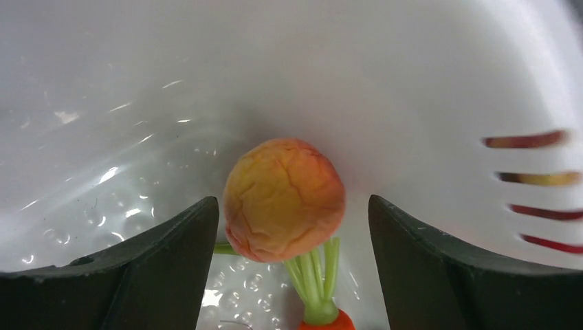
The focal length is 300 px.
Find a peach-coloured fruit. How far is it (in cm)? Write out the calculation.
Position in the image: (284, 196)
Endpoints: (281, 138), (287, 259)
Size in the image = √((287 - 281)² + (259 - 138)²) = 121 px
Actual size ≈ 5.8 cm
Distance from the camera = focal length · actual size / size in the image = 300 · 5.8 / 121 = 14.4 cm
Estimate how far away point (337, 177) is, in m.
0.145
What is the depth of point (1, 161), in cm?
14.8
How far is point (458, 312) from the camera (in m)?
0.069
